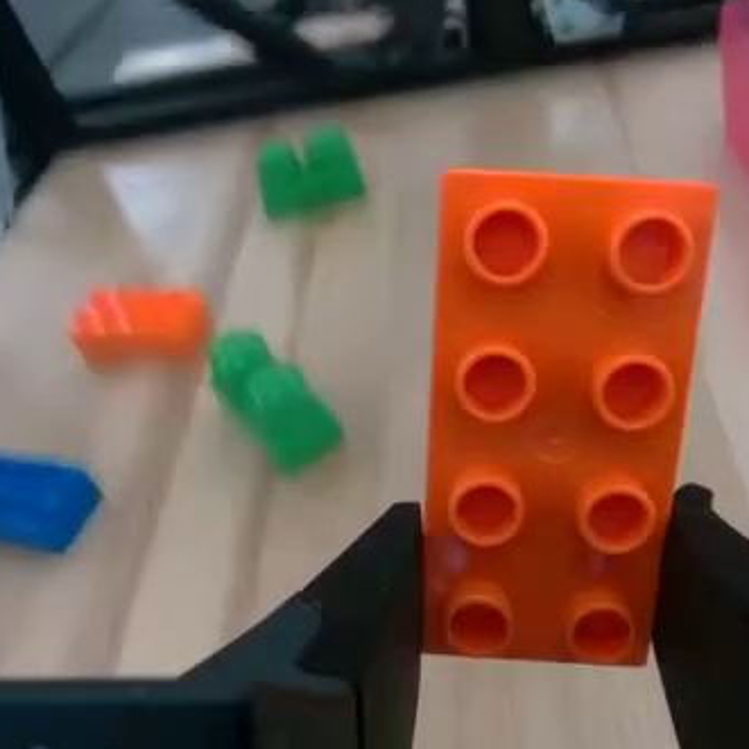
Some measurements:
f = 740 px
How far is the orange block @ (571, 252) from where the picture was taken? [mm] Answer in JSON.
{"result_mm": 84}
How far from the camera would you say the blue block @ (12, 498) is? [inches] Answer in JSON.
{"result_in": 11.5}
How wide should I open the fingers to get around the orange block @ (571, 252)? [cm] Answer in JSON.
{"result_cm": 3.0}
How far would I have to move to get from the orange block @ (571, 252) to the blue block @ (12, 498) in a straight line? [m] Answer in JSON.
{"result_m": 0.287}
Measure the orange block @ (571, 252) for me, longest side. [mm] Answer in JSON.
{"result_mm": 60}
